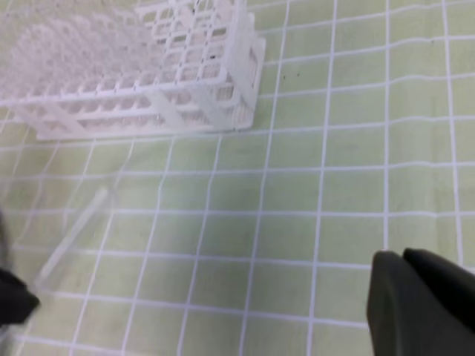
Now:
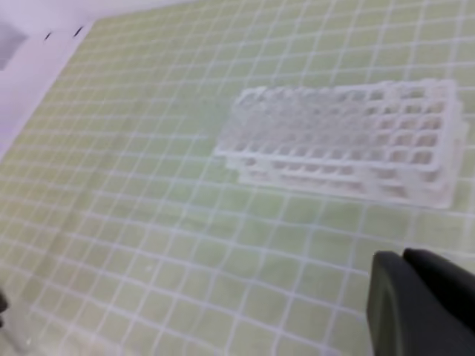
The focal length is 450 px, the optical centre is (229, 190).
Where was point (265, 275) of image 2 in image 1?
[69, 238]
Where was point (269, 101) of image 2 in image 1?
[53, 37]
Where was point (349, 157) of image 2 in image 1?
[140, 84]
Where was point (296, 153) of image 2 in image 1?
[85, 89]
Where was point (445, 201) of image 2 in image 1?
[247, 120]
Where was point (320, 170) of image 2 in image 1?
[117, 107]
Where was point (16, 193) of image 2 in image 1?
out of view
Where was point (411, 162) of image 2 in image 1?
[201, 77]
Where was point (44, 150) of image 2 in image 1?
out of view
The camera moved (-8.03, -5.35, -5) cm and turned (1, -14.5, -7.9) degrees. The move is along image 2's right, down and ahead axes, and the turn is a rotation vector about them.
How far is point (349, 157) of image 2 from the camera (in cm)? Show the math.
Same point in image 1: (140, 84)
Lens distortion: small
With the camera's turn undone = (140, 84) rotated by (-1, 14.5, 7.9) degrees = (269, 90)
Shift in x = 269 − 349 = -80 px
Pixels from centre = 269 − 229 = 40 px
Depth = (focal length × move right − pixels from centre × move ahead) ÷ shift = (450 × (-8.03) − 40 × (-5)) ÷ (-80) = (-3613.5 − (-200)) ÷ (-80) = -3413.5 ÷ (-80) = 42.7 cm
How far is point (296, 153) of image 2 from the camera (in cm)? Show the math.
Same point in image 1: (85, 89)
Lens distortion: small
With the camera's turn undone = (85, 89) rotated by (-1, 14.5, 7.9) degrees = (217, 91)
Shift in x = 217 − 296 = -79 px
Pixels from centre = 217 − 229 = -12 px
Depth = (focal length × move right − pixels from centre × move ahead) ÷ shift = (450 × (-8.03) − (-12) × (-5)) ÷ (-79) = (-3613.5 − 60) ÷ (-79) = -3673.5 ÷ (-79) = 46.5 cm
